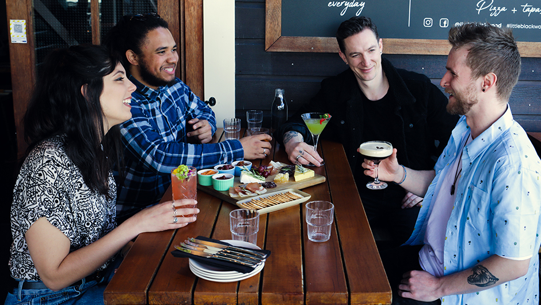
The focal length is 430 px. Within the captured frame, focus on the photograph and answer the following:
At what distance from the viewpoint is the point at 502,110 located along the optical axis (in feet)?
4.95

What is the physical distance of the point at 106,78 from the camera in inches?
64.9

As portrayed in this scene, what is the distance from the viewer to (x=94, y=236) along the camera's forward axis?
157 centimetres

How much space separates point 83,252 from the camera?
4.60 feet

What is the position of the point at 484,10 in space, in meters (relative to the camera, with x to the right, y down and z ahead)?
(1.41, -0.93, 2.81)

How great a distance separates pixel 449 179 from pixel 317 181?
54cm

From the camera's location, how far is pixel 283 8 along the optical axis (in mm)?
2846

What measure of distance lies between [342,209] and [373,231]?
884mm

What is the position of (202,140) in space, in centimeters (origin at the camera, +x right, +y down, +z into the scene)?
(-40, -7, 254)

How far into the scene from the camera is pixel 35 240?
1313 mm

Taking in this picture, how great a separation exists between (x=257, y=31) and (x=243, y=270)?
2.12 meters

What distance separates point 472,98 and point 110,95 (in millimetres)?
1358

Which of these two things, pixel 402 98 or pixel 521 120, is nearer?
pixel 402 98

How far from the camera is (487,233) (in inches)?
55.3

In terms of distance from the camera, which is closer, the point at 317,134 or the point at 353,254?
the point at 353,254

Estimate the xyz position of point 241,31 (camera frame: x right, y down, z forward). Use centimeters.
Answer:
(-20, -83, 292)

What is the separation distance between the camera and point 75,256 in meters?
1.38

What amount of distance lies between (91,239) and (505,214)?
1.40 metres

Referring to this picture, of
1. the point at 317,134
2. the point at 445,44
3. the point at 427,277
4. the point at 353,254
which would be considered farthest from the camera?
the point at 445,44

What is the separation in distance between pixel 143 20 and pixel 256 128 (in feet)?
2.84

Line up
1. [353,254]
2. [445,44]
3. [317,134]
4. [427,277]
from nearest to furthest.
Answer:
[353,254] < [427,277] < [317,134] < [445,44]

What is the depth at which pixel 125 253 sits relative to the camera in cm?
183

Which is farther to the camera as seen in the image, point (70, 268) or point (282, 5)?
point (282, 5)
